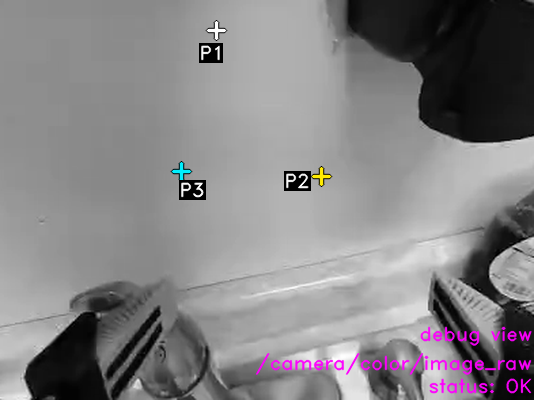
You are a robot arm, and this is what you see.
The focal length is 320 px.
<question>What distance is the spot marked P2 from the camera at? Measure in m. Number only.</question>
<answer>0.275</answer>
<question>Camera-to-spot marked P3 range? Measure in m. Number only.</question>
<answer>0.248</answer>
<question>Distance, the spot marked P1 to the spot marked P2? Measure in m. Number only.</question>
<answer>0.139</answer>
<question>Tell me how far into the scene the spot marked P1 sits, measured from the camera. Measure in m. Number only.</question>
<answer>0.186</answer>
